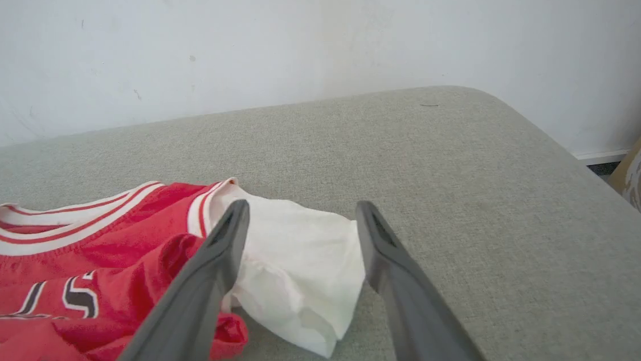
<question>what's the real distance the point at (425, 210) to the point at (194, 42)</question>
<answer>43.2 cm</answer>
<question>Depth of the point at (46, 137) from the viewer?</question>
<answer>52.2 cm</answer>
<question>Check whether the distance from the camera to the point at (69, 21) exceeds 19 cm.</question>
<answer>Yes</answer>
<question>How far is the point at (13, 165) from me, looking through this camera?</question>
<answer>31.6 cm</answer>
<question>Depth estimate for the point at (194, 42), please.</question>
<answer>43.3 cm</answer>
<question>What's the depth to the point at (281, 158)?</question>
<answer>27.5 cm</answer>
